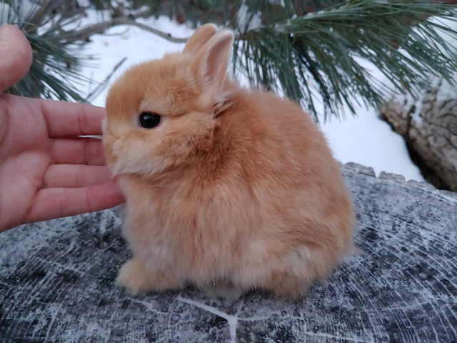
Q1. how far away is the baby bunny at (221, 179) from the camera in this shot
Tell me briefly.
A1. Estimated at 30.5 cm.

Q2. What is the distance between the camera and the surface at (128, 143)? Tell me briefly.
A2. Close to 30.9 cm.

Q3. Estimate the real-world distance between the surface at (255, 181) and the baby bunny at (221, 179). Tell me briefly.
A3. 1.9 cm

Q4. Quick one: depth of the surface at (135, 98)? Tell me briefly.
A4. I'd say 30.8 cm.

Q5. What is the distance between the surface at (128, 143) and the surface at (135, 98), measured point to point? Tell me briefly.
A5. Close to 2.5 cm.

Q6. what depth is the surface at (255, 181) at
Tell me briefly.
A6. Around 30.6 cm.

